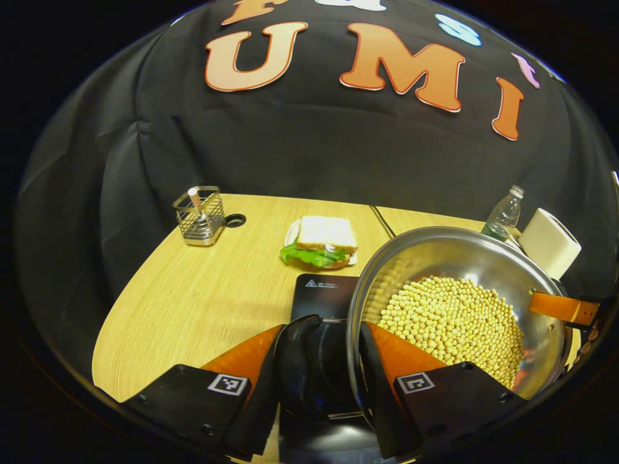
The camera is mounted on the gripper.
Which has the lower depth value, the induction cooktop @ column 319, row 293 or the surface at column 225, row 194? The induction cooktop @ column 319, row 293
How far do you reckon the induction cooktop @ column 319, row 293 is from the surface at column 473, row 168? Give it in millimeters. 661 mm
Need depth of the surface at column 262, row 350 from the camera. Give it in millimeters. 103 mm
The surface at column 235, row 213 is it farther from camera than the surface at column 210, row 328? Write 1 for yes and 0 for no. 1
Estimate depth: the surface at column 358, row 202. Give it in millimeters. 612 mm
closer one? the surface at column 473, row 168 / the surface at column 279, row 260 The surface at column 279, row 260
